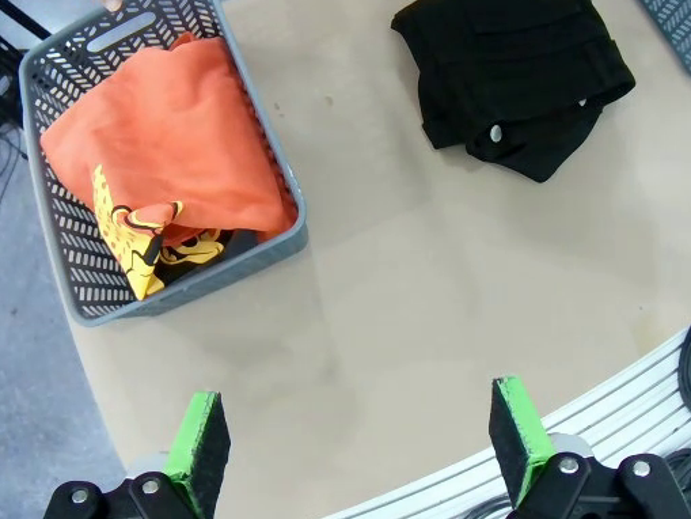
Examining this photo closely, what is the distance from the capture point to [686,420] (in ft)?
1.96

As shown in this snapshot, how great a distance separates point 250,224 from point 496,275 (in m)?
0.26

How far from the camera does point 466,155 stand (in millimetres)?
511

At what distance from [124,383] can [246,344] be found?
0.15 m

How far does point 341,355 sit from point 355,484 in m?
0.14

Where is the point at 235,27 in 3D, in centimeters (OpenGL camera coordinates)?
(-13.5, 28.0, -54.1)

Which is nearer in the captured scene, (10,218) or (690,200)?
(690,200)

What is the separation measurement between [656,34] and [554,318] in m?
0.42

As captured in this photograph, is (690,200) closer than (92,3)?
Yes

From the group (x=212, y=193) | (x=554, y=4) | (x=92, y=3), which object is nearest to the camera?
(x=212, y=193)

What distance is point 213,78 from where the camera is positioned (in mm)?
415

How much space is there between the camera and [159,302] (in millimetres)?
412

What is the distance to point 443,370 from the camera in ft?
1.59

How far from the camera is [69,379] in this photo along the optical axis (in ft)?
4.54

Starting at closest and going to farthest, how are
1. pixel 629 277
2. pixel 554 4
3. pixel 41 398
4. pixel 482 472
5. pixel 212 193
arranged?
pixel 212 193 → pixel 554 4 → pixel 629 277 → pixel 482 472 → pixel 41 398

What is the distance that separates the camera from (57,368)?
4.562 feet

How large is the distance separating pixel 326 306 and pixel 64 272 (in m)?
0.26

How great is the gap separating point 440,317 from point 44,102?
0.48m

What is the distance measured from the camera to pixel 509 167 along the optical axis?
19.47 inches

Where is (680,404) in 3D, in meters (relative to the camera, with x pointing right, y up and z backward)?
(0.508, -0.225, -0.602)

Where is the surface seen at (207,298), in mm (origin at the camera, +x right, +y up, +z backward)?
(-146, -41, -503)

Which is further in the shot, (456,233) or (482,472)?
(482,472)

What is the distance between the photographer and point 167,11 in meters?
0.46
